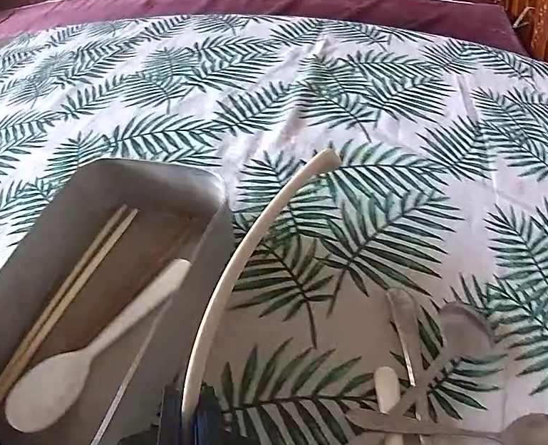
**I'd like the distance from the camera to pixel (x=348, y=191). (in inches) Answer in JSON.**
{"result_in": 13.7}

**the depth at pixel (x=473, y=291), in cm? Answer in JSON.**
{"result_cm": 28.2}

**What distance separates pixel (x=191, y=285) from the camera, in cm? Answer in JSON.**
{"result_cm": 23.6}

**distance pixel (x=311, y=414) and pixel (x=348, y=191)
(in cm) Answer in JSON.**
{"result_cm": 18.0}

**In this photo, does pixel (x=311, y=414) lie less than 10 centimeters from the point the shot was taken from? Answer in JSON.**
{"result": false}

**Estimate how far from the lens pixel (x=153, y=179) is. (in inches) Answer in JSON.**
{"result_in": 12.1}

